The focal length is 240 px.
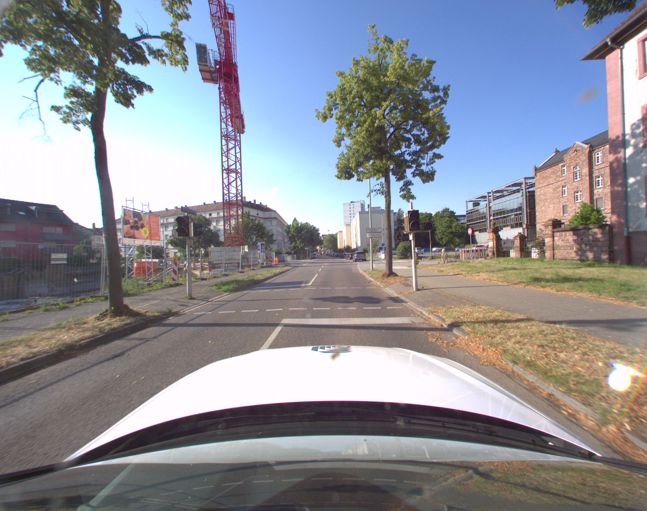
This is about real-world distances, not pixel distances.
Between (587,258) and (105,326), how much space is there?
22028 mm

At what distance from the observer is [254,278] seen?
1520 centimetres

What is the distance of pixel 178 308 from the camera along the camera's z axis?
777cm

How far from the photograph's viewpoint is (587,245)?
14175mm

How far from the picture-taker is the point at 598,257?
1367 cm

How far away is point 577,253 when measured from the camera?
584 inches

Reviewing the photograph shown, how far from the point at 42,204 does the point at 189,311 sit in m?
69.6

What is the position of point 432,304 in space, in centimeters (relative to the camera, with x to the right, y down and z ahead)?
(291, 138, 673)

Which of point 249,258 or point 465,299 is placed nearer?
point 465,299

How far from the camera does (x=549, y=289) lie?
714 cm

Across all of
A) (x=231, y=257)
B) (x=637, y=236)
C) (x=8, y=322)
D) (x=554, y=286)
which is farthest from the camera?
(x=231, y=257)

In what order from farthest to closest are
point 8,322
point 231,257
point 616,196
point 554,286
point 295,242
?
point 295,242 > point 231,257 > point 616,196 > point 554,286 > point 8,322

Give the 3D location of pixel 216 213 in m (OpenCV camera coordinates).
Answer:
(-34.28, -12.28, 74.29)

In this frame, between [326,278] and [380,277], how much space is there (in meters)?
3.54

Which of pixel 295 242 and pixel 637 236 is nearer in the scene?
pixel 637 236

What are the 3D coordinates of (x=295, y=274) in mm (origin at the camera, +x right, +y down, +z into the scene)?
(-2568, 1604, 19007)

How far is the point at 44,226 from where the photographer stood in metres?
45.9

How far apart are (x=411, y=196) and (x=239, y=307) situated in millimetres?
10968

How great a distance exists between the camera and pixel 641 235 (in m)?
11.9

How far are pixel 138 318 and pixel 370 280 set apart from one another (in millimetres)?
10395

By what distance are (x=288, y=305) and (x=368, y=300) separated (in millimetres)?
2635

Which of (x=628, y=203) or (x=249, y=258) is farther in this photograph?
(x=249, y=258)

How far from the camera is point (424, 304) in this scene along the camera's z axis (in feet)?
22.2
